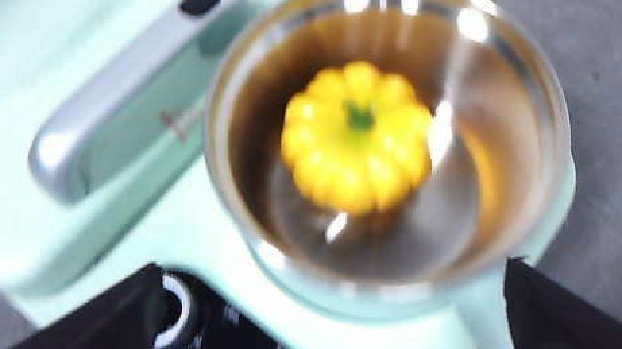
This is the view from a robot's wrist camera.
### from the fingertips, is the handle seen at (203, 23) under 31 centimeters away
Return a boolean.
True

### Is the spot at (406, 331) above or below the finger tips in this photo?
Below

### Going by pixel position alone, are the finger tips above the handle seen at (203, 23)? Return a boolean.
False

